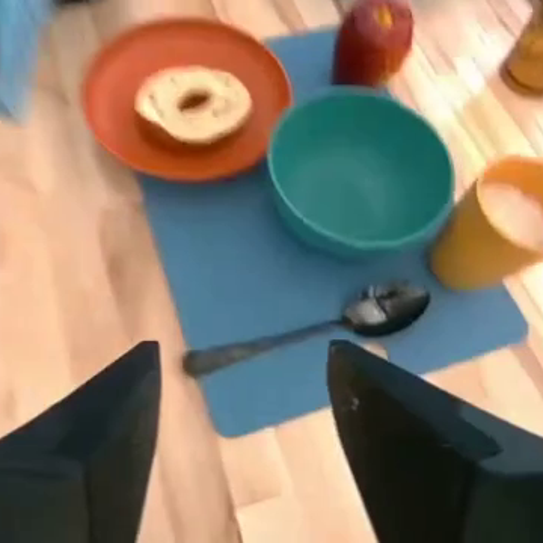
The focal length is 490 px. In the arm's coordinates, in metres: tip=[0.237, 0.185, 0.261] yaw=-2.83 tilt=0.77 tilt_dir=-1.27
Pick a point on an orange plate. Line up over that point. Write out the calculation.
Orange plate: at (128, 68)
Spot straight below the gripper: (213, 449)
Gap right in the picture: about -0.083 m
Gap up in the picture: about 0.350 m
Picture right, in the arm's axes = (cos(yaw), sin(yaw)) = (cos(-2.83), sin(-2.83)) = (-0.952, -0.307)
Picture up, in the arm's axes = (-sin(yaw), cos(yaw)) = (0.307, -0.952)
Move = gap right * picture right + gap up * picture up = -0.083 * (-0.952, -0.307) + 0.350 * (0.307, -0.952) = (0.186, -0.308) m
Goal = tip + move = (0.237, 0.185) + (0.186, -0.308) = (0.423, -0.123) m
Length of the move = sqrt(0.186^2 + (-0.308)^2) = 0.360 m
Lined up before moving (within 0.02 m)? 0.360 >= 0.02, so no
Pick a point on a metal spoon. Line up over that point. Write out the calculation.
Metal spoon: at (314, 331)
Spot straight below the gripper: (213, 449)
Gap right in the picture: about 0.082 m
Gap up in the picture: about 0.090 m
Picture right, in the arm's axes = (cos(yaw), sin(yaw)) = (cos(-2.83), sin(-2.83)) = (-0.952, -0.307)
Picture up, in the arm's axes = (-sin(yaw), cos(yaw)) = (0.307, -0.952)
Move = gap right * picture right + gap up * picture up = 0.082 * (-0.952, -0.307) + 0.090 * (0.307, -0.952) = (-0.050, -0.111) m
Goal = tip + move = (0.237, 0.185) + (-0.050, -0.111) = (0.187, 0.074) m
Length of the move = sqrt((-0.050)^2 + (-0.111)^2) = 0.122 m
Lined up before moving (within 0.02 m)? 0.122 >= 0.02, so no
